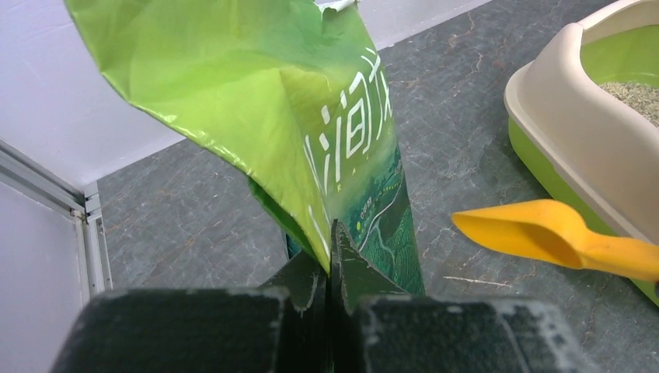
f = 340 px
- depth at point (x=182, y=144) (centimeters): 51.6
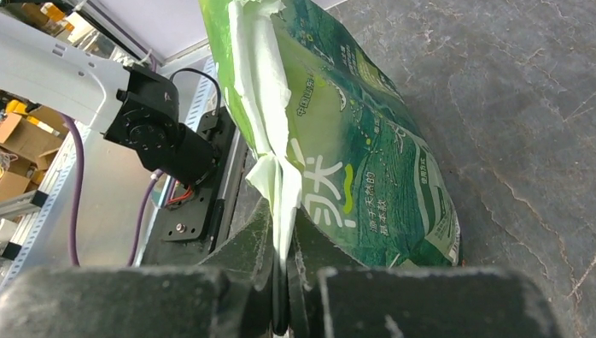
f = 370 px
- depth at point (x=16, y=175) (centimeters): 277.9
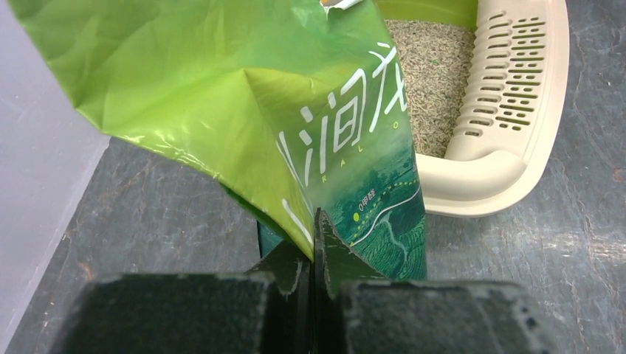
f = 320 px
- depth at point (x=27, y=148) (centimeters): 42.4
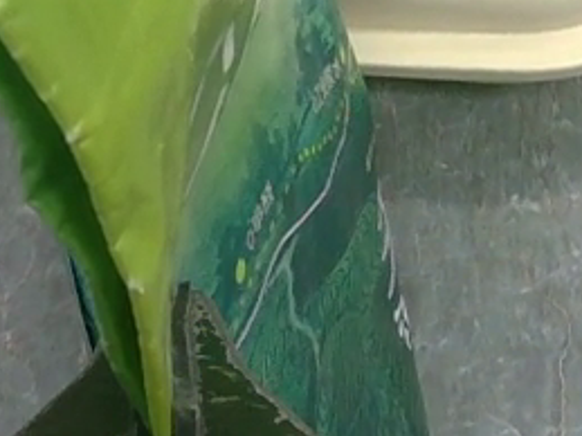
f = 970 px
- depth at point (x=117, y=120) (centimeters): 9.8
